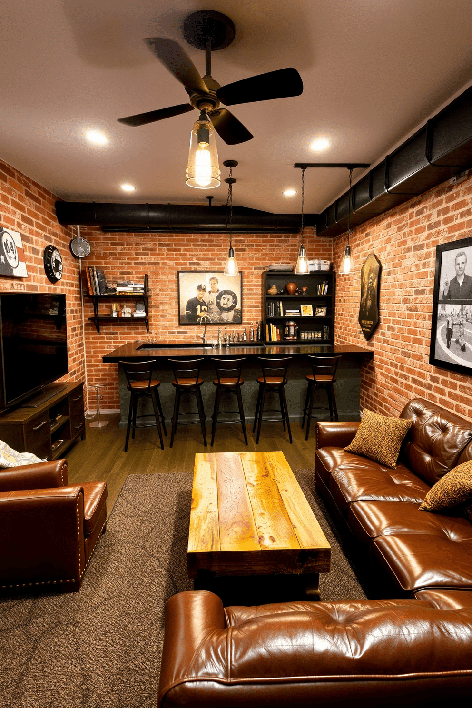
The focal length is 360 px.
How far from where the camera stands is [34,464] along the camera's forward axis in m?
2.09

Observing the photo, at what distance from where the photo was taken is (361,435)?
9.02ft

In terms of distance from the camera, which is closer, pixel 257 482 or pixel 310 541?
pixel 310 541

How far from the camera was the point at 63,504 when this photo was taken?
5.99 ft

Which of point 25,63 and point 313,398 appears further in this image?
point 313,398

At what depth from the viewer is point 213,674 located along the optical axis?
2.49 feet

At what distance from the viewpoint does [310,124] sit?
8.46ft

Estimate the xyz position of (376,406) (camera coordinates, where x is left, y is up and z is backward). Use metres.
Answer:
(-1.65, -0.61, -4.25)

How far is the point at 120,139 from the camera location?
2.82 metres

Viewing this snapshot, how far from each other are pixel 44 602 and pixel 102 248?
15.1 ft

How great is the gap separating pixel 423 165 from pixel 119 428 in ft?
13.7

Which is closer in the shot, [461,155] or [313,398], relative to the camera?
[461,155]

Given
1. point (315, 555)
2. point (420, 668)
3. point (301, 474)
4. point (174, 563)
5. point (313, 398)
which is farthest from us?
point (313, 398)

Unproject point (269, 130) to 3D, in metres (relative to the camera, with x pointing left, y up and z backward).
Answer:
(-0.25, 1.65, -2.67)

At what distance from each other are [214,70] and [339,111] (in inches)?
35.1

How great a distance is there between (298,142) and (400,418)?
233 cm

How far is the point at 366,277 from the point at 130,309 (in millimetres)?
3372

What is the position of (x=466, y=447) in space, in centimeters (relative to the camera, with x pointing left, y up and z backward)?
(-140, -57, -221)

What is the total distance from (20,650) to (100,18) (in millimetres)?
2861

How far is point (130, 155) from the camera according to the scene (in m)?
3.16

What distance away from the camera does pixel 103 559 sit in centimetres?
225

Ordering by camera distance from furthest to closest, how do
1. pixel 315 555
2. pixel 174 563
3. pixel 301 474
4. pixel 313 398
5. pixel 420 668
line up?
pixel 313 398 → pixel 301 474 → pixel 174 563 → pixel 315 555 → pixel 420 668

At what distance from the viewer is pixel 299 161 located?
330cm
